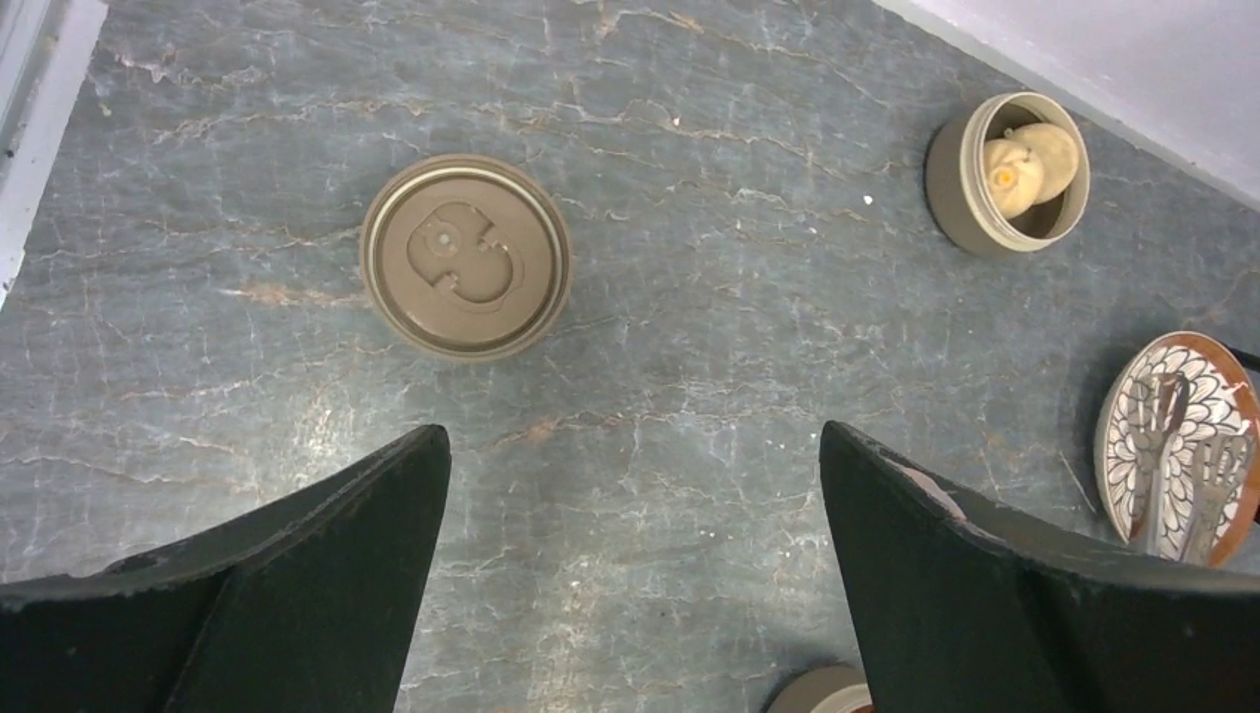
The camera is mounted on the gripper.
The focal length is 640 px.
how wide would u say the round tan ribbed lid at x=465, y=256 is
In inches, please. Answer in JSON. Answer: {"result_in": 4.5}
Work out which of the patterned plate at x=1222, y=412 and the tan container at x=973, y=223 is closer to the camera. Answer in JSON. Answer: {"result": "tan container"}
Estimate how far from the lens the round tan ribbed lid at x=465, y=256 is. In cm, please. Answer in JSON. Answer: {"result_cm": 37.0}
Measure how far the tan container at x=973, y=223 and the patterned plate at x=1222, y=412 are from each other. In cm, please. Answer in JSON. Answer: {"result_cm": 33.8}
